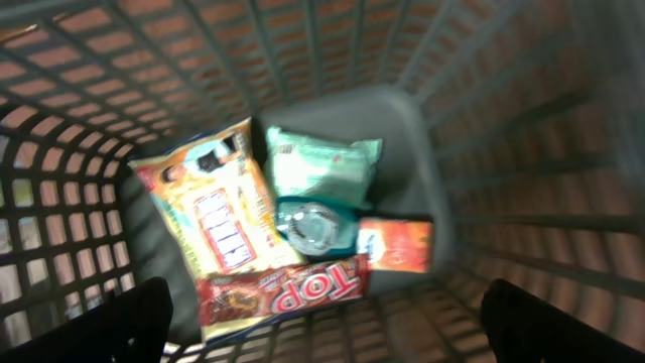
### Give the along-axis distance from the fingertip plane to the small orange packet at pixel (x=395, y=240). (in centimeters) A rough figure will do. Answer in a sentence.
Only counting the approach direction, the small orange packet at pixel (x=395, y=240) is forward of the fingertip plane by 22 centimeters.

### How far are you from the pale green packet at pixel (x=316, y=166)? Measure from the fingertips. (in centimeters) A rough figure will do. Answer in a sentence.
Right now, the pale green packet at pixel (x=316, y=166) is 27 centimeters from the gripper tips.

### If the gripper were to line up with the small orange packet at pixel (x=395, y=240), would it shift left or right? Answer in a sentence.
The small orange packet at pixel (x=395, y=240) lies to the gripper's right.

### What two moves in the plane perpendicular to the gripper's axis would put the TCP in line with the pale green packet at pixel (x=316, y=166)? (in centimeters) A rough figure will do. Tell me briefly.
You'd move 1 centimeter to the left and 7 centimeters down.

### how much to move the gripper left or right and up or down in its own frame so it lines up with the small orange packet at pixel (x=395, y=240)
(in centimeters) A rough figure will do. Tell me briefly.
Shift 8 centimeters to the right and 14 centimeters down.

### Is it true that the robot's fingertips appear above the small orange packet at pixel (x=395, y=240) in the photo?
No.

